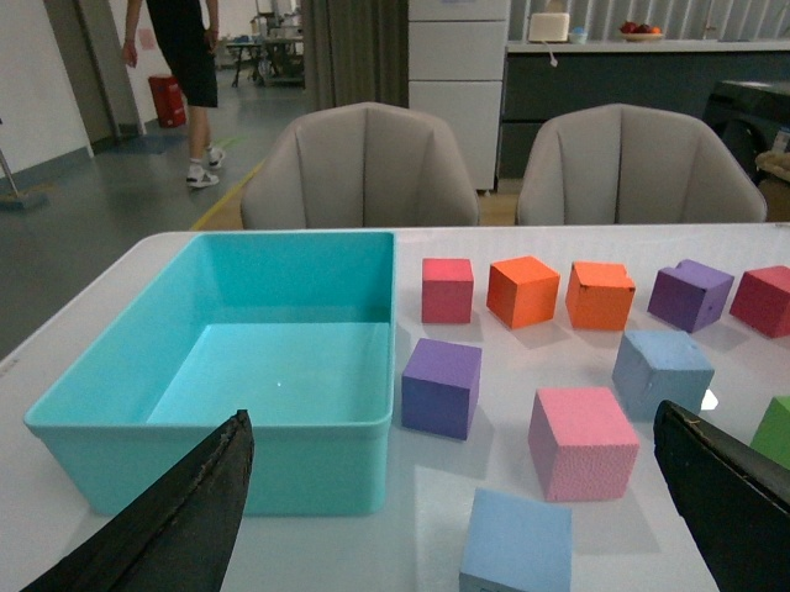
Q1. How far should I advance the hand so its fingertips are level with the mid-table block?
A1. About 25.4 cm, forward only.

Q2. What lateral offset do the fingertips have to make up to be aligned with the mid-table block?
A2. About 22.2 cm right.

